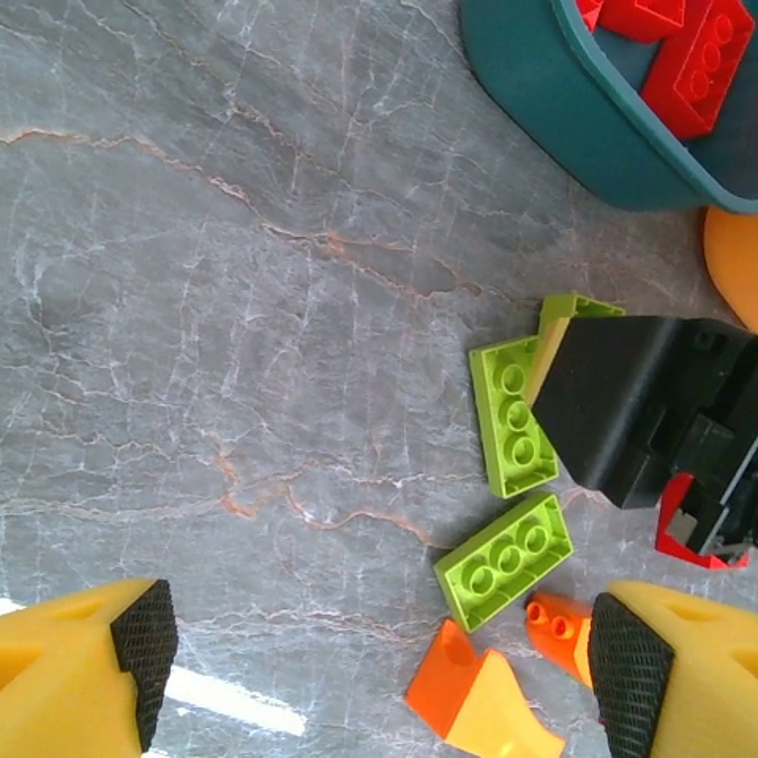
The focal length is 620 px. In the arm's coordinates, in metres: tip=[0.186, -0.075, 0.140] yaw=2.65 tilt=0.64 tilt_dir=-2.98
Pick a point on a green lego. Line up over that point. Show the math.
Green lego: at (507, 553)
Where the gripper would land: (185, 459)
Error right in the image ≈ 0.134 m
Error up in the image ≈ -0.056 m
Image right, in the arm's axes = (cos(yaw), sin(yaw)) = (cos(2.65), sin(2.65)) = (-0.882, 0.472)
Image up, in the arm's axes = (-sin(yaw), cos(yaw)) = (-0.472, -0.882)
Move = error right × image right + error up × image up = 0.134 × (-0.882, 0.472) + (-0.056) × (-0.472, -0.882) = (-0.092, 0.113) m
Target = tip + move = (0.186, -0.075) + (-0.092, 0.113) = (0.094, 0.038) m
Distance to move = √((-0.092)² + 0.113²) = 0.146 m
Lined up already (within 0.02 m)? 0.146 ≥ 0.02, so no
